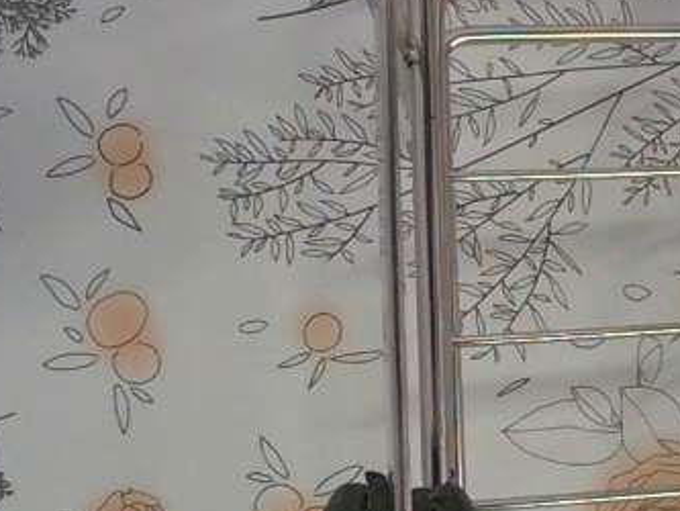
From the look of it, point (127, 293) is 18.9 centimeters from the camera.
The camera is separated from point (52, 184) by 19.0 centimeters.
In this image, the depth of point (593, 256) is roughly 19.2 centimeters.
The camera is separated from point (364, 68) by 19.3 centimeters.
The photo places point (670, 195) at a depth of 19.4 centimeters.
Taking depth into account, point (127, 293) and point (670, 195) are 12.0 centimeters apart.
